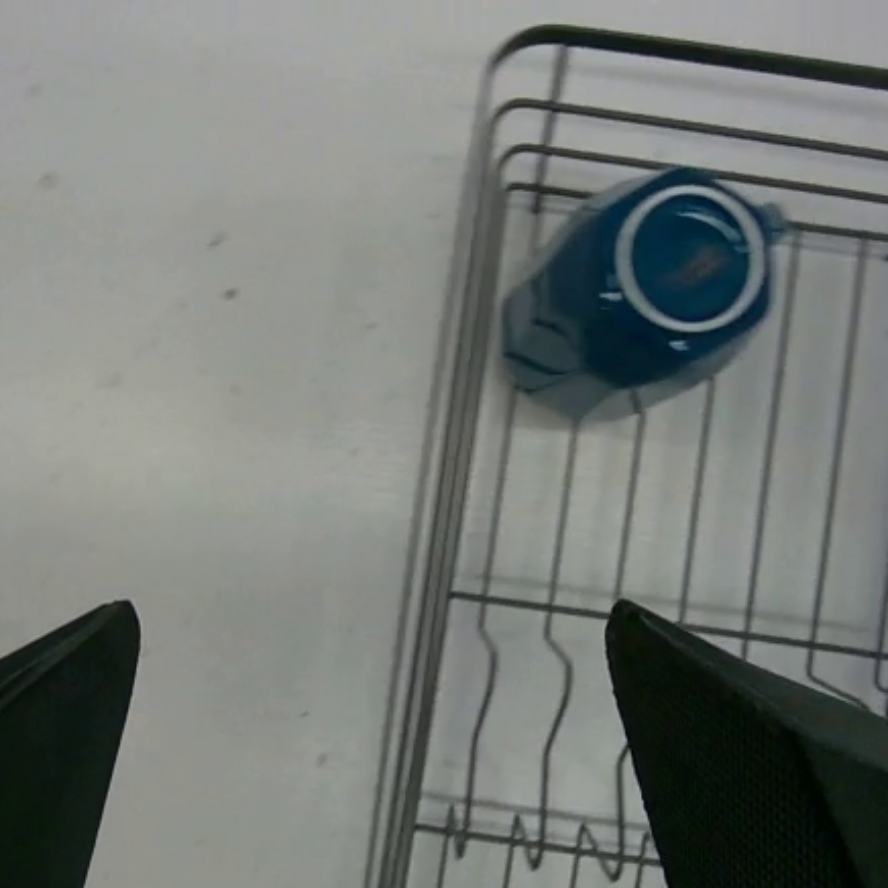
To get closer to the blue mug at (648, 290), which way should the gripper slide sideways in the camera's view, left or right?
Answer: right
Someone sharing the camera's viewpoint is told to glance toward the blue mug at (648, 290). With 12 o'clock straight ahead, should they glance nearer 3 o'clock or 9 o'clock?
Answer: 3 o'clock
